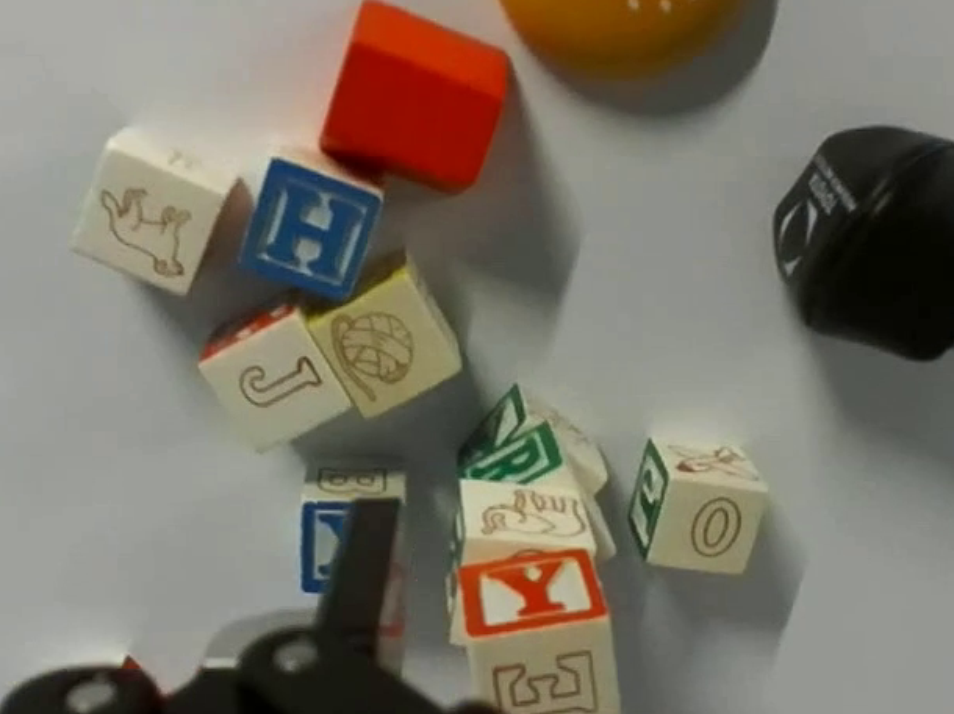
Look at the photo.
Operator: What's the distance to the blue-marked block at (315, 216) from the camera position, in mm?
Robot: 284 millimeters
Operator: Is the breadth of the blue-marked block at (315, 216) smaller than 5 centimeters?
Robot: yes
